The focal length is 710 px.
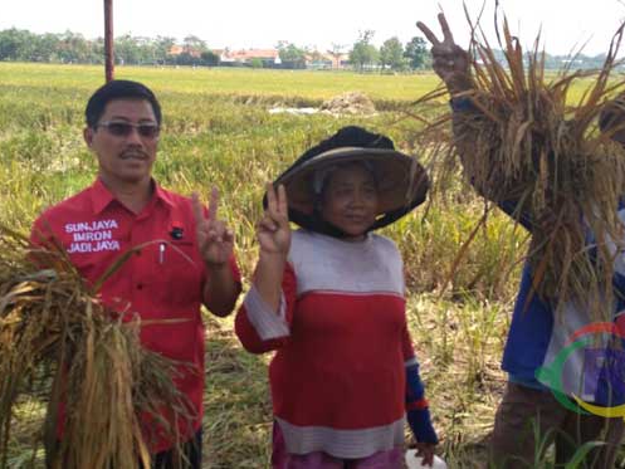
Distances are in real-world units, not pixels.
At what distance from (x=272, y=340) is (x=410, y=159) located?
1.97 feet

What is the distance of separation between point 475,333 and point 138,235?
84.8 inches

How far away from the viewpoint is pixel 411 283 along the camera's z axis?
476cm

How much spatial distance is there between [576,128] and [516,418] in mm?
909

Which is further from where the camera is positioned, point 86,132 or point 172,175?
point 172,175

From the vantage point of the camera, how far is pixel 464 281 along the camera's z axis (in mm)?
4577

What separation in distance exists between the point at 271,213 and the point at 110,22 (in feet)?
13.2

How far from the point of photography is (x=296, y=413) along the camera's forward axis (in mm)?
1887

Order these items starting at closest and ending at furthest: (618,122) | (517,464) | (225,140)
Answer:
(618,122), (517,464), (225,140)

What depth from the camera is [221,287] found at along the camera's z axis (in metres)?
1.81

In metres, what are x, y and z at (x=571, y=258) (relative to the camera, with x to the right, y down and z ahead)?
(0.63, 0.06, 1.73)

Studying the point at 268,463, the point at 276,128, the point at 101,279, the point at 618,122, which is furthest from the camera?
the point at 276,128

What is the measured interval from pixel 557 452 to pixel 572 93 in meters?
1.15

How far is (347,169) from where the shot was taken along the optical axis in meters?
1.91

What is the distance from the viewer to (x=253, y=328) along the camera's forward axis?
175 centimetres

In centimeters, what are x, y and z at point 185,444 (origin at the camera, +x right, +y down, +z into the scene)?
(-33, 54, 185)

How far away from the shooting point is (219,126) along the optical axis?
1773 cm

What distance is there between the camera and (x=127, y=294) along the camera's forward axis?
1.84 metres

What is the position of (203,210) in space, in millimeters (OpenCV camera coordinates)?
(-276, -60, 1814)

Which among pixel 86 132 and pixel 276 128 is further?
pixel 276 128

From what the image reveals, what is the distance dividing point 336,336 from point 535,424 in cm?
62

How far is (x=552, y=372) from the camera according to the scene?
2.01 m

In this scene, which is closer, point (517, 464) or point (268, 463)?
point (517, 464)
